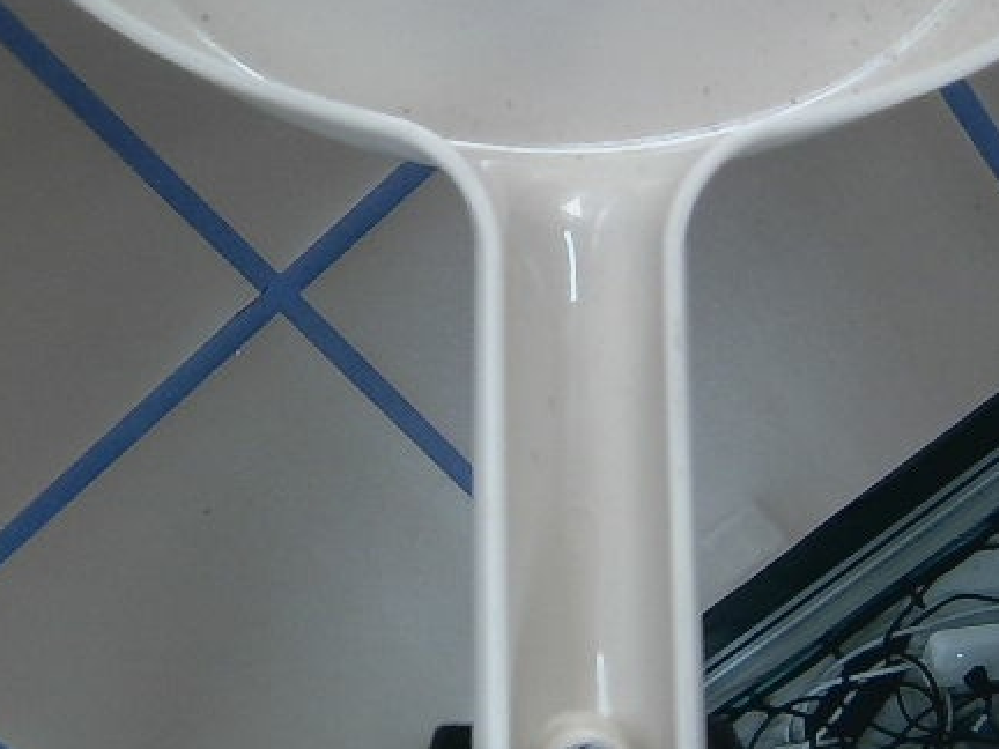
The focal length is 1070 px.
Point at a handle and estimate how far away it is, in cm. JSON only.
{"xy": [588, 606], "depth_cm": 15.9}
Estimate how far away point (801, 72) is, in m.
0.207
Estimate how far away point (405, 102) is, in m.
0.217
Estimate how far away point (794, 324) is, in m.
0.426
